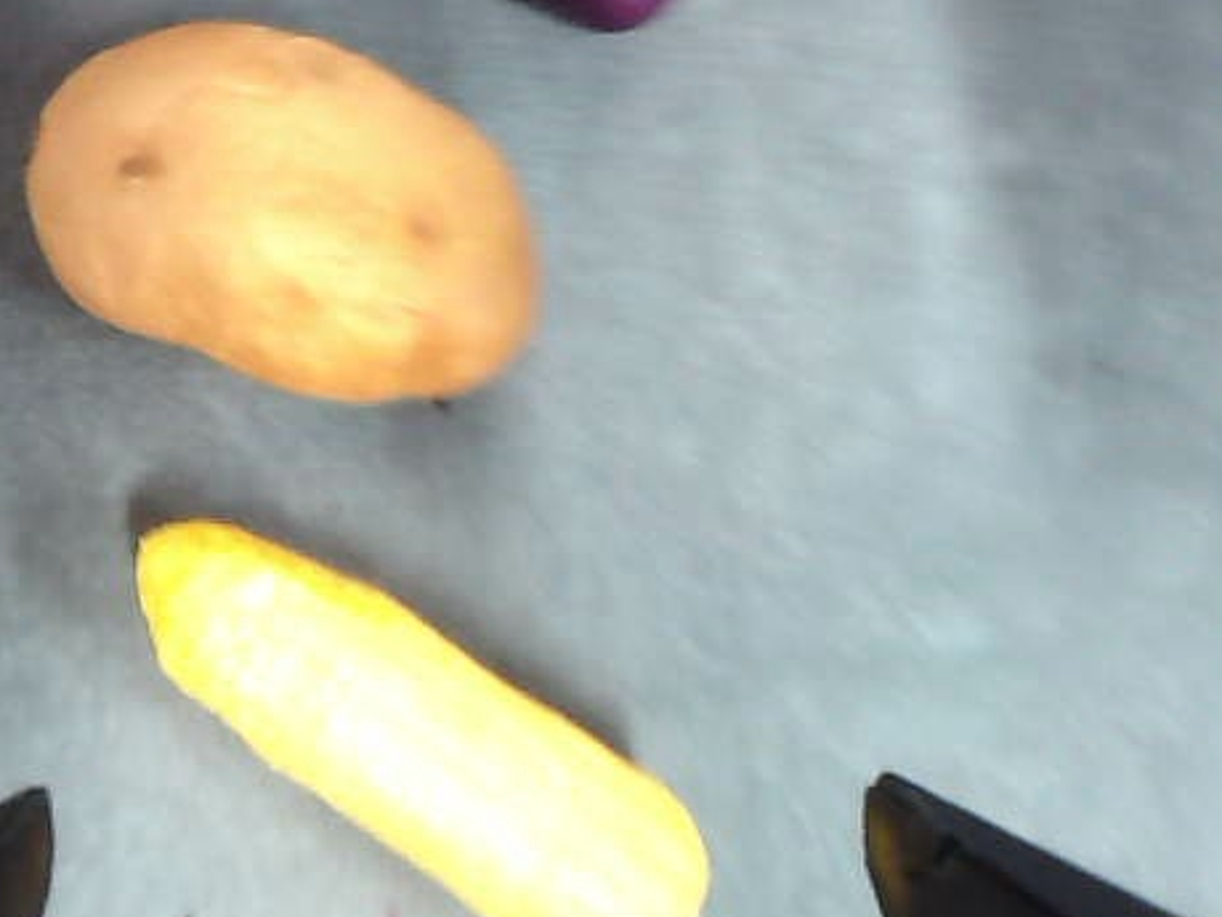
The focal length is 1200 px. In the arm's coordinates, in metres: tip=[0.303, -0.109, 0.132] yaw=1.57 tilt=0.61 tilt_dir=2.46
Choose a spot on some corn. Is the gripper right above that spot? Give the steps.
Corn: pixel (421, 748)
Going straight down, the gripper lands at: (220, 768)
Offset right in the image ≈ 0.028 m
Offset up in the image ≈ 0.004 m
Image right, in the arm's axes = (cos(yaw), sin(yaw)) = (cos(1.57), sin(1.57)) = (0.001, 1.000)
Image up, in the arm's axes = (-sin(yaw), cos(yaw)) = (-1.000, 0.001)
Move = offset right * image right + offset up * image up = 0.028 * (0.001, 1.000) + 0.004 * (-1.000, 0.001) = (-0.004, 0.028) m
Goal = tip + move = (0.303, -0.109) + (-0.004, 0.028) = (0.299, -0.081) m
Length of the move = sqrt((-0.004)^2 + 0.028^2) = 0.028 m
Lined up (within 0.02 m)? 0.028 >= 0.02, so no
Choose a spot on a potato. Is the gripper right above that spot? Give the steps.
Potato: pixel (288, 211)
Going straight down, the gripper lands at: (220, 768)
Offset right in the image ≈ -0.002 m
Offset up in the image ≈ 0.095 m
Image right, in the arm's axes = (cos(yaw), sin(yaw)) = (cos(1.57), sin(1.57)) = (0.001, 1.000)
Image up, in the arm's axes = (-sin(yaw), cos(yaw)) = (-1.000, 0.001)
Move = offset right * image right + offset up * image up = -0.002 * (0.001, 1.000) + 0.095 * (-1.000, 0.001) = (-0.095, -0.002) m
Goal = tip + move = (0.303, -0.109) + (-0.095, -0.002) = (0.208, -0.111) m
Length of the move = sqrt((-0.095)^2 + (-0.002)^2) = 0.095 m
Lined up (within 0.02 m)? 0.095 >= 0.02, so no
